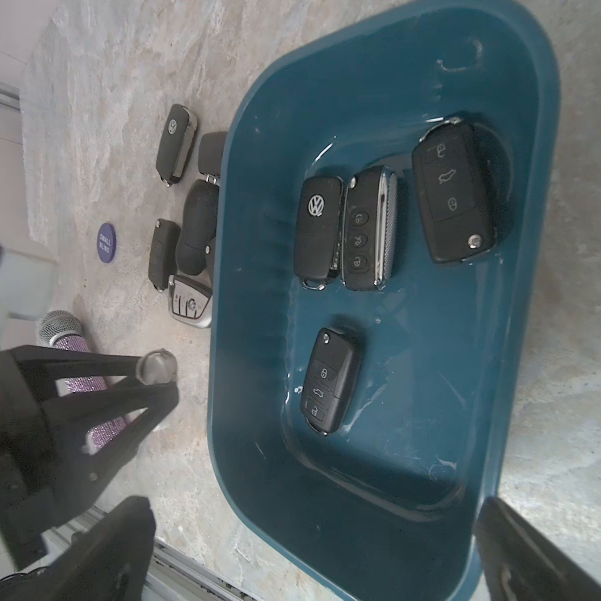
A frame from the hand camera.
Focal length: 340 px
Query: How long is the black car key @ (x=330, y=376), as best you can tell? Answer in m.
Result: 0.065
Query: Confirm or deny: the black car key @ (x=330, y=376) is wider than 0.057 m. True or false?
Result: False
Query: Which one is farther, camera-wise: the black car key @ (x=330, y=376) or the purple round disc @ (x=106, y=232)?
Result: purple round disc
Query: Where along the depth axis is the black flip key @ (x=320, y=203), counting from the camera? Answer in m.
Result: 0.219
